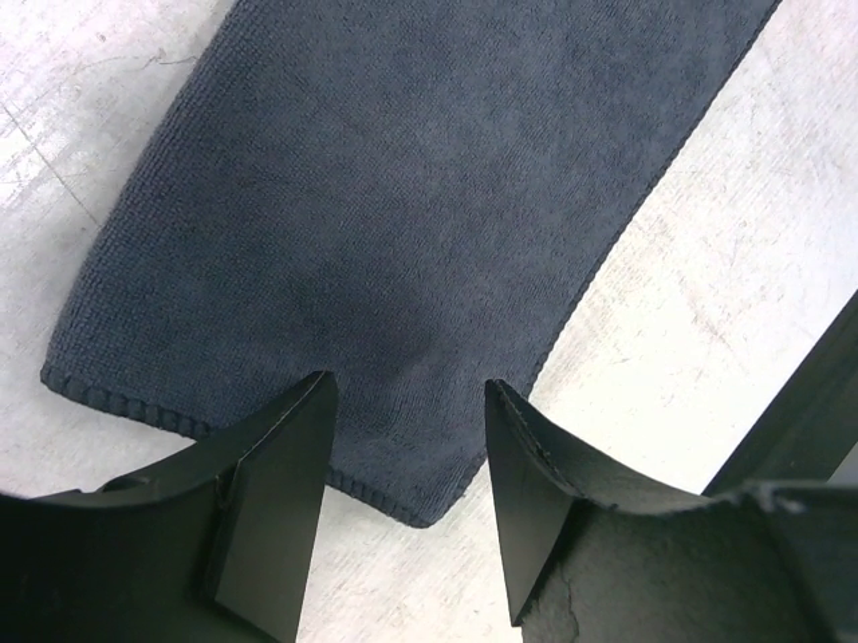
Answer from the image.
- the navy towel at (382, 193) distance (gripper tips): 5.6 cm.
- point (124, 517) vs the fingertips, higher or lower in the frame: Lower.
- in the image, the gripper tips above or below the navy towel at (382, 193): Below.
